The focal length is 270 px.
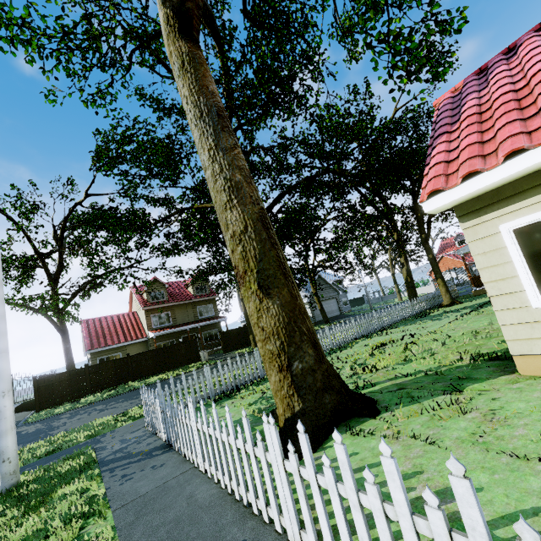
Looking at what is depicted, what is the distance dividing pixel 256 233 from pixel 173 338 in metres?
26.8

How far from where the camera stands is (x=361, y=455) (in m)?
3.50

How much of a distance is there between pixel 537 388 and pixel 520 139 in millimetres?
3624

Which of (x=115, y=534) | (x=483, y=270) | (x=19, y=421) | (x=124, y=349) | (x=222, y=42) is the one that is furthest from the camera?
(x=124, y=349)

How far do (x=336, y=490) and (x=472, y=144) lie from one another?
5.61 m

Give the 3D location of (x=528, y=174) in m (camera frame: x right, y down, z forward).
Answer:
(3.97, -1.47, 4.16)

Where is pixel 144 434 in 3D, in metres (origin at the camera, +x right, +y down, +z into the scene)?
(-3.22, 4.22, 6.95)

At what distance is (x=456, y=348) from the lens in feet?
21.7

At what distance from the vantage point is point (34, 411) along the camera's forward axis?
19.5 meters

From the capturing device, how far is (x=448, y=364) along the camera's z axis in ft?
19.4

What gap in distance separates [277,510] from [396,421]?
7.57 feet

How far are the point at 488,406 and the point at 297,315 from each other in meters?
3.00

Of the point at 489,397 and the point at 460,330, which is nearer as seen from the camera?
the point at 489,397

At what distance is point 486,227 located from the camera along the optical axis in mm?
4621

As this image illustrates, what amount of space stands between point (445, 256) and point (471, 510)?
188ft

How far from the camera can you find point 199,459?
14.1 ft

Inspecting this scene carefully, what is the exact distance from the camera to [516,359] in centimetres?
448

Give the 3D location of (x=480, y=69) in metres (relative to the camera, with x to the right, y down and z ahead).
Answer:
(5.21, -4.98, 6.71)

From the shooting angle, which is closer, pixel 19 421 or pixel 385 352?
pixel 385 352

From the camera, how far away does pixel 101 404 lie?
14.8 m

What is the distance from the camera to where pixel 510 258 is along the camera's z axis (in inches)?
173

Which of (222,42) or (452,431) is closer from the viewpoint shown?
(452,431)

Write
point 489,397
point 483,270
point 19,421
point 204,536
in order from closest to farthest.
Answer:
1. point 204,536
2. point 489,397
3. point 483,270
4. point 19,421
